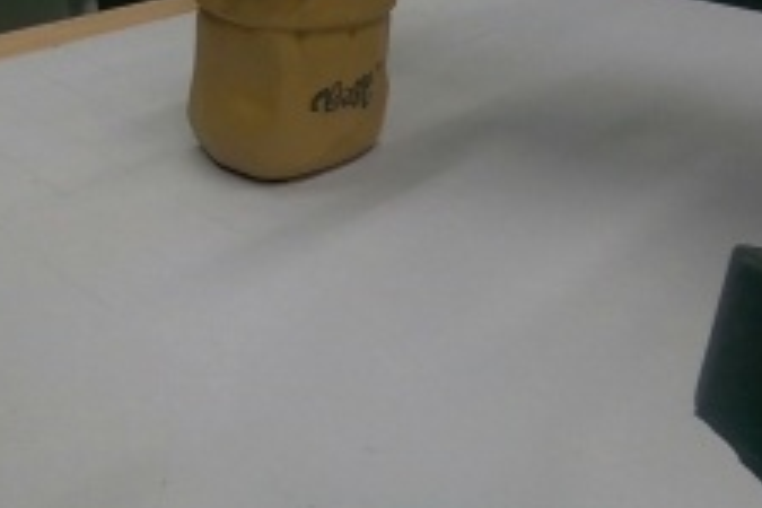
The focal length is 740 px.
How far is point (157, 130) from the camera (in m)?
0.33
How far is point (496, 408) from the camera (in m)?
0.20
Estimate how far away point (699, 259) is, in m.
0.26
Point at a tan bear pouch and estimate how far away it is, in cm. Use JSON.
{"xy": [289, 72], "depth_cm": 26.8}
